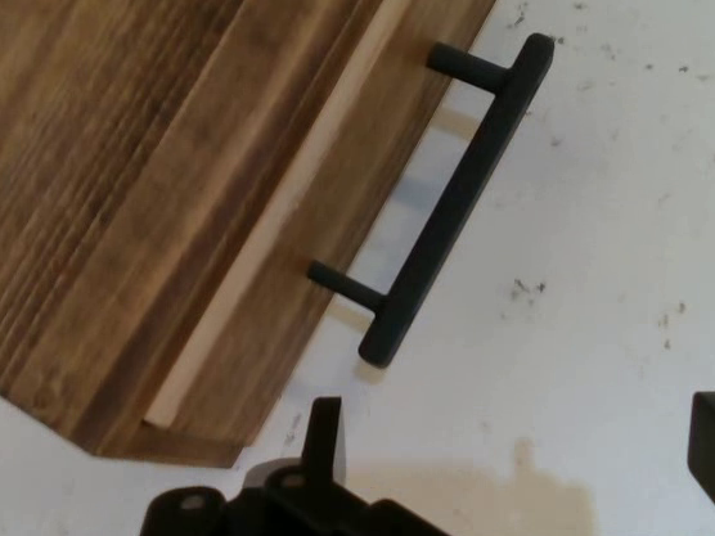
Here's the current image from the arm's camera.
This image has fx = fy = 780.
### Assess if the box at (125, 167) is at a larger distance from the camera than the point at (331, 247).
No

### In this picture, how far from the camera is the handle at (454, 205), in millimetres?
368 mm

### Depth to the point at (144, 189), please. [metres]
0.328 m

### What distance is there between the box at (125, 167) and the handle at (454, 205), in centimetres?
14.9 cm

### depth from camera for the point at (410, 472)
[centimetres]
40.5 cm

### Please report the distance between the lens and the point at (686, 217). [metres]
0.413 m

